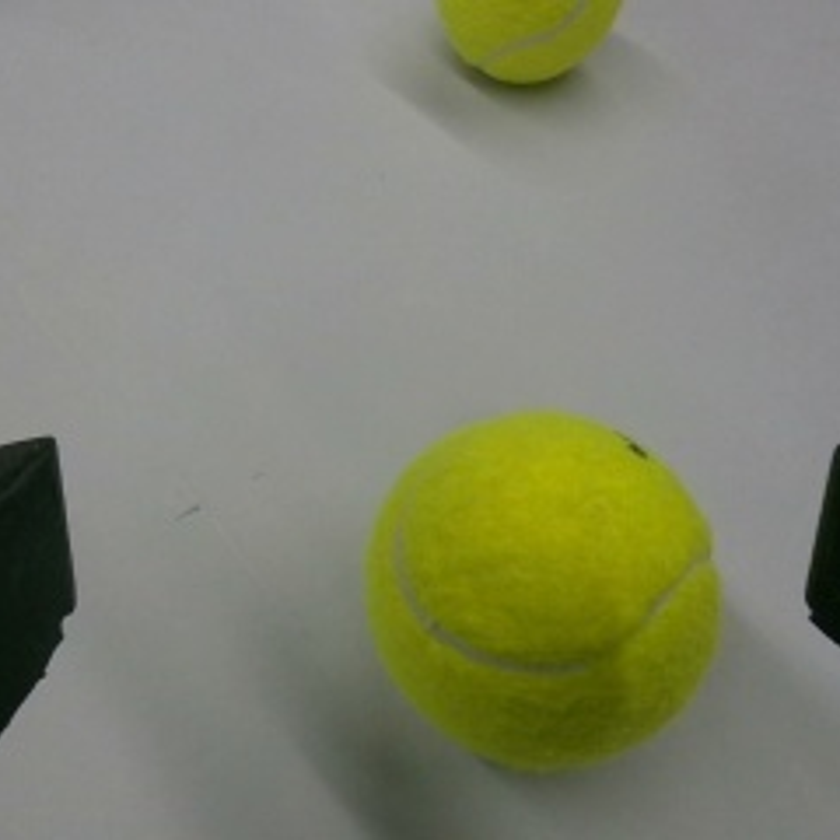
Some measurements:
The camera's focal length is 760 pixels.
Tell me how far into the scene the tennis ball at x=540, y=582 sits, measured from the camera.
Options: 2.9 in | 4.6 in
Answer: 4.6 in
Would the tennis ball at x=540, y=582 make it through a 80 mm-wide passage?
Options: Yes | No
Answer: Yes
